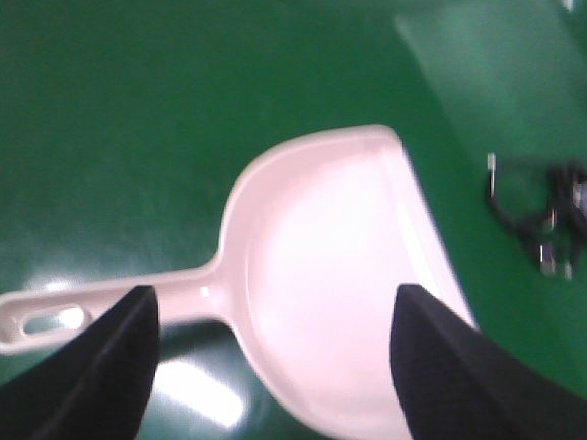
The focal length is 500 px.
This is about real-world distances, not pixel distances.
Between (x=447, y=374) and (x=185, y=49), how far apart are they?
0.433 m

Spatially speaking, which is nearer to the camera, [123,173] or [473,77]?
[123,173]

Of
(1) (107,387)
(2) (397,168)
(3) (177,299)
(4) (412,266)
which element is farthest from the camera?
(2) (397,168)

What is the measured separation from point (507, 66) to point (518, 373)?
1.477ft

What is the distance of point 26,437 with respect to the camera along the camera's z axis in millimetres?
61

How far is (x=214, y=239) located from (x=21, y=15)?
30.2 cm

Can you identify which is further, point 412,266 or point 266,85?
point 266,85

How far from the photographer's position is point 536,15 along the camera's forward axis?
0.499 m

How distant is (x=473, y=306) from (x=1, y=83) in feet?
1.419

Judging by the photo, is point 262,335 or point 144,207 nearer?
point 262,335

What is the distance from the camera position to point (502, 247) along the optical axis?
39.4 centimetres

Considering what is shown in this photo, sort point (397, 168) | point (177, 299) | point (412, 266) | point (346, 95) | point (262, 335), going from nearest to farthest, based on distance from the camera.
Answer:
point (177, 299) → point (262, 335) → point (412, 266) → point (397, 168) → point (346, 95)

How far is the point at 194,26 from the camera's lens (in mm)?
473

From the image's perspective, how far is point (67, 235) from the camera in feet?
1.242

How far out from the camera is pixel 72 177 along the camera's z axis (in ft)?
1.308

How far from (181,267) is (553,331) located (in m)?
0.270

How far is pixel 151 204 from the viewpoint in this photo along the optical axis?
0.393 m

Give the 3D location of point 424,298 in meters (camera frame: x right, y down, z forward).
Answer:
(0.028, 0.017, 0.112)

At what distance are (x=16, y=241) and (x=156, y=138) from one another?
0.434ft

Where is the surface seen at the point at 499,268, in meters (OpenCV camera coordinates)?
(0.154, 0.036, 0.387)

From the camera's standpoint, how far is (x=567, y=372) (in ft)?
1.174

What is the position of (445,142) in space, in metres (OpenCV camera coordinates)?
(0.129, -0.066, 0.431)

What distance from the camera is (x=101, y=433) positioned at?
81mm
